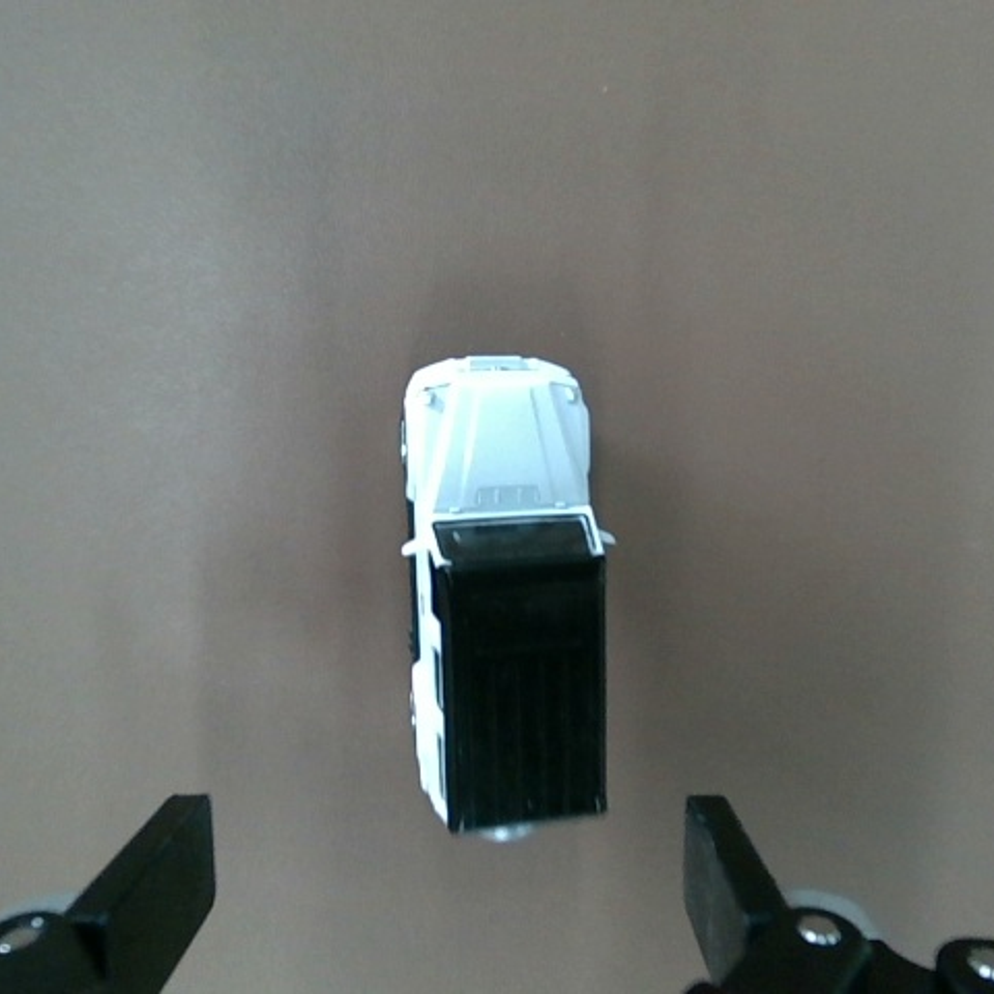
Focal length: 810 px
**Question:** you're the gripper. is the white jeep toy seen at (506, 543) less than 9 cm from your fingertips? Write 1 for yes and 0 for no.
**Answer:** 1

